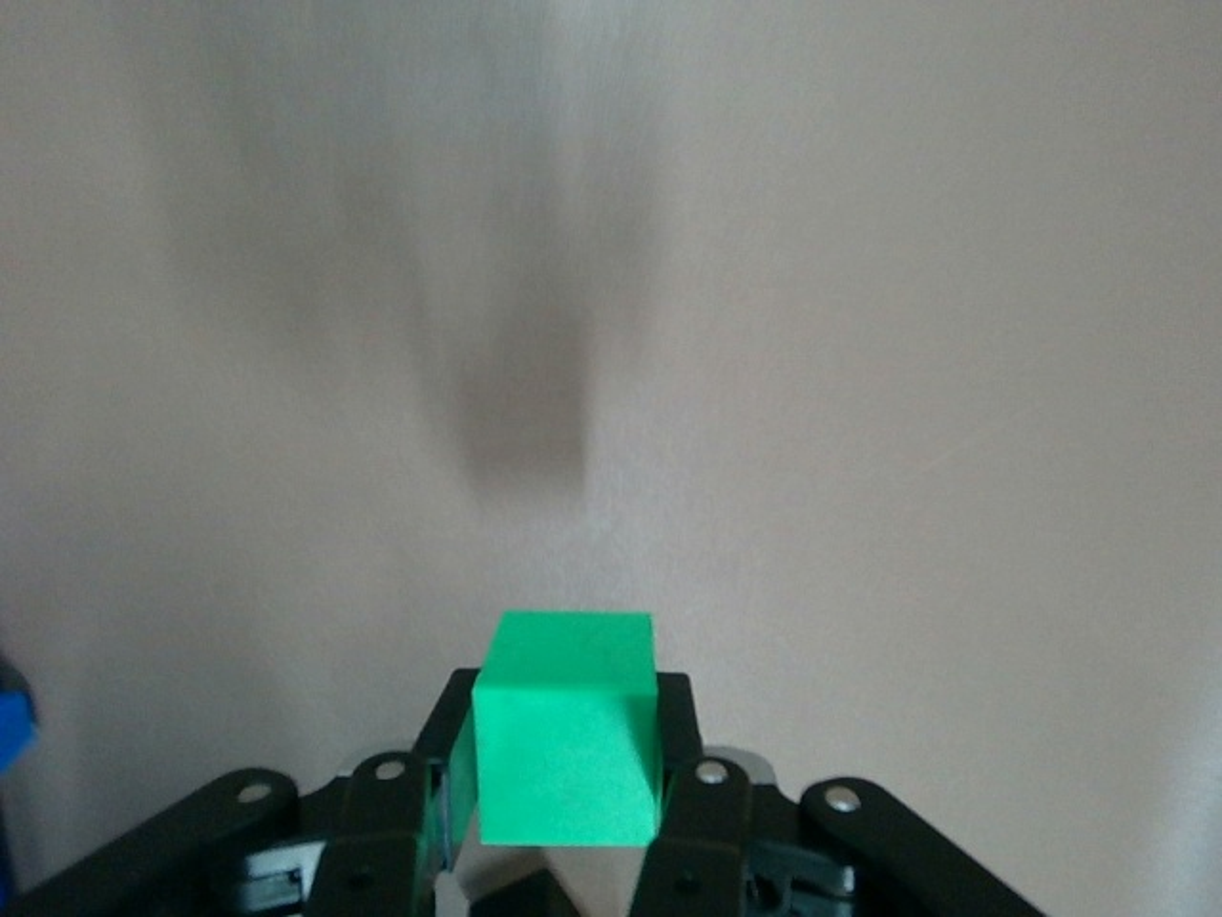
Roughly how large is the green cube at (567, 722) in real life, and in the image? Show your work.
Real size ≈ 4.6 cm
Edge pixels: (567, 612), (567, 845)
Apparent size = 845 − 612 = 233 px
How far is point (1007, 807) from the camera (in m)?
0.302
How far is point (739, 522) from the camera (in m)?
0.254
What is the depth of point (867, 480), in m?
0.254
